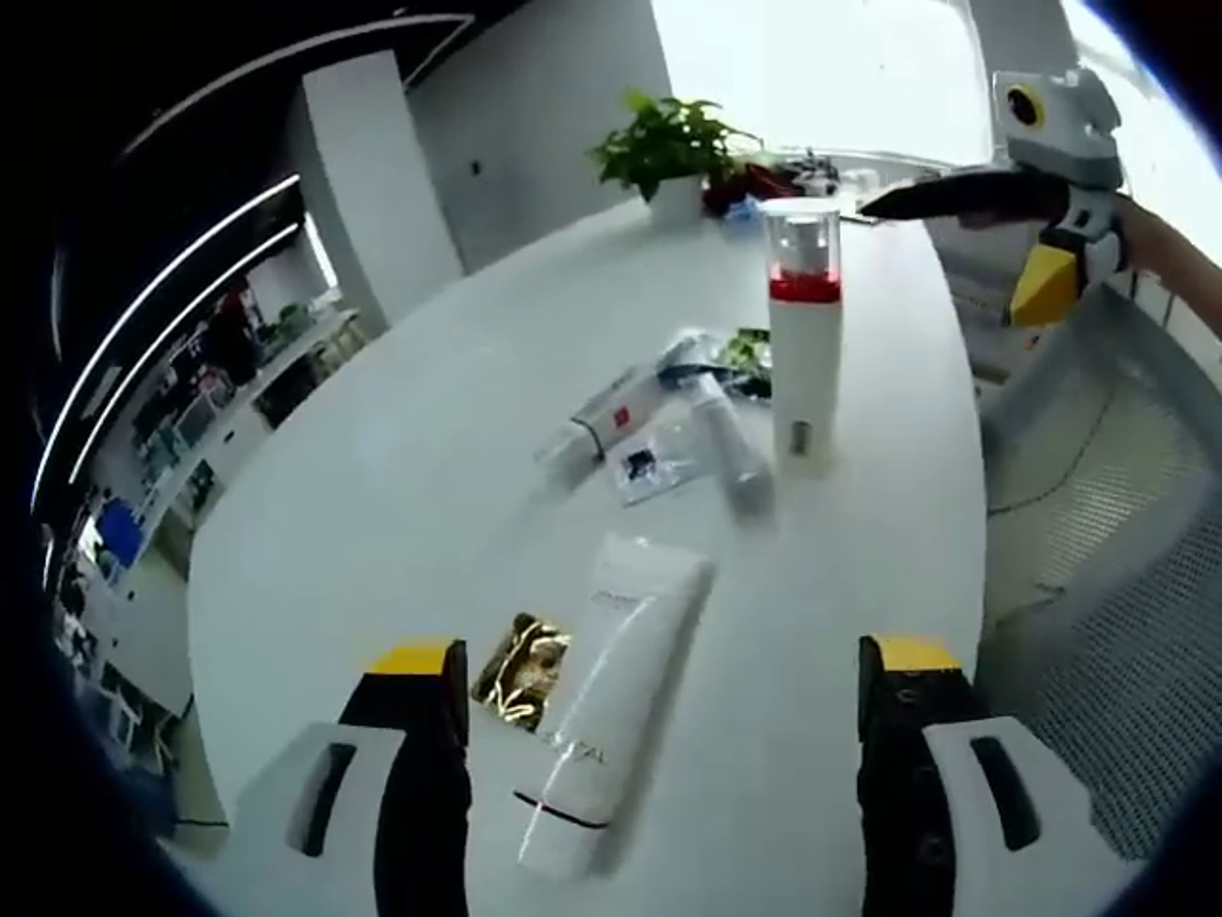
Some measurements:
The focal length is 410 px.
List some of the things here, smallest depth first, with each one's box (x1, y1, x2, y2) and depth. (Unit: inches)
white bottle: [762, 199, 842, 476]; 6.2 in
gold foil packet: [472, 613, 571, 732]; 7.5 in
white squeeze tube: [514, 535, 712, 879]; 7.8 in
clear plastic packet: [607, 418, 710, 506]; 11.5 in
green packet: [716, 327, 771, 384]; 14.3 in
potted green plant: [590, 90, 754, 225]; 26.0 in

